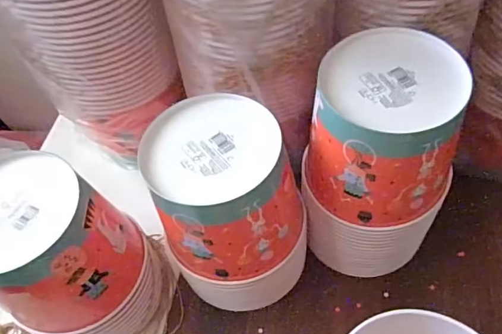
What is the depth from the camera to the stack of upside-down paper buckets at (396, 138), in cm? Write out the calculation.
Edges: (407, 28), (351, 276)
Actual span parallel to the image plane ≈ 28.4 cm
Apparent span = √((407 − 351)² + (276 − 28)²) = 254 px
Focal length ≈ 430 px
Depth = focal length × actual span ÷ apparent span = 430 × 28.4 ÷ 254 = 48.1 cm
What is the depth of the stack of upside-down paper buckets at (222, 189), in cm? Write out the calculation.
Edges: (191, 97), (261, 309)
Actual span parallel to the image plane ≈ 24.7 cm
Apparent span = √((261 − 191)² + (309 − 97)²) = 223 px
Depth = focal length × actual span ÷ apparent span = 430 × 24.7 ÷ 223 = 47.6 cm
